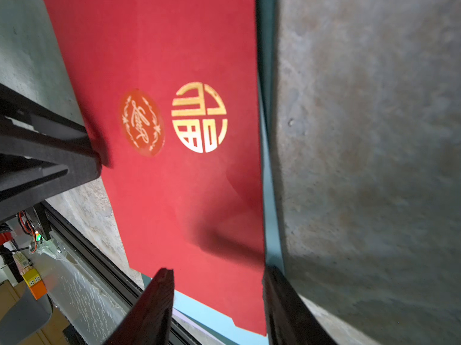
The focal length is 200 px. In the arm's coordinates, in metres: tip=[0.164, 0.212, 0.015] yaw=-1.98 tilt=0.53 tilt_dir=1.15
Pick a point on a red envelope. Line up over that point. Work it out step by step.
Red envelope: pixel (158, 46)
Going straight down, the gripper lands at: (228, 257)
Gap right in the picture ≈ -0.035 m
Gap up in the picture ≈ 0.091 m
Picture right, in the arm's axes = (cos(yaw), sin(yaw)) = (cos(-1.98), sin(-1.98)) = (-0.398, -0.917)
Picture up, in the arm's axes = (-sin(yaw), cos(yaw)) = (0.917, -0.398)
Move = gap right × picture right + gap up × picture up = -0.035 × (-0.398, -0.917) + 0.091 × (0.917, -0.398) = (0.097, -0.004) m
New position = tip + move = (0.164, 0.212) + (0.097, -0.004) = (0.261, 0.208) m
Distance to move = √(0.097² + (-0.004)²) = 0.097 m
Lined up already (within 0.02 m)? 0.097 ≥ 0.02, so no
